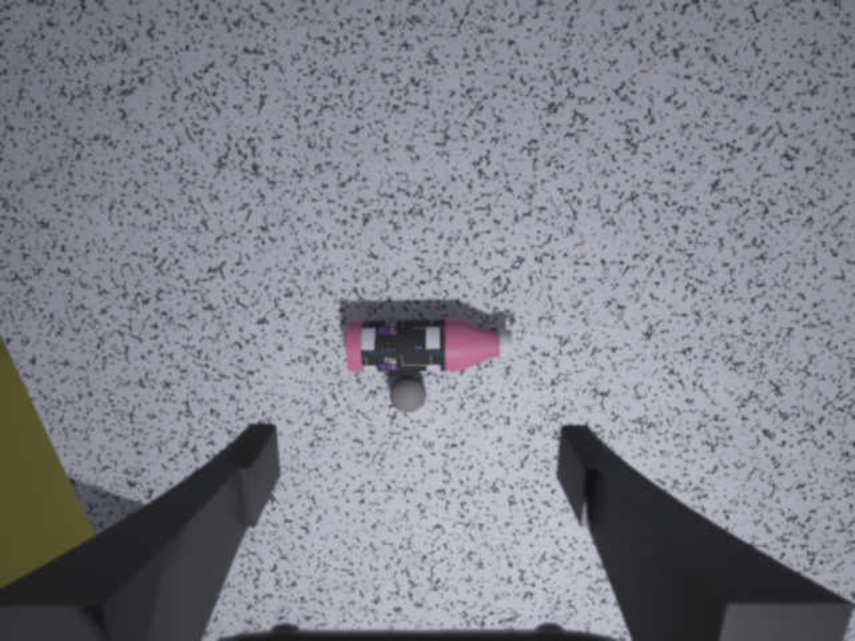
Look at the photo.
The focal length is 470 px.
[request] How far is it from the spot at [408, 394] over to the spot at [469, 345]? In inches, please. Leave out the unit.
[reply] 3.2
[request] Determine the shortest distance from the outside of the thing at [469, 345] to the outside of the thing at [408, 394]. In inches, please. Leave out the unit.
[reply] 0.3
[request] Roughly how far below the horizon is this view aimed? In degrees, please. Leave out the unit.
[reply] 83
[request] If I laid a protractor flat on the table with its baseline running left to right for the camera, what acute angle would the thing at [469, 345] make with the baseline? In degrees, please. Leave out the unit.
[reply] 1
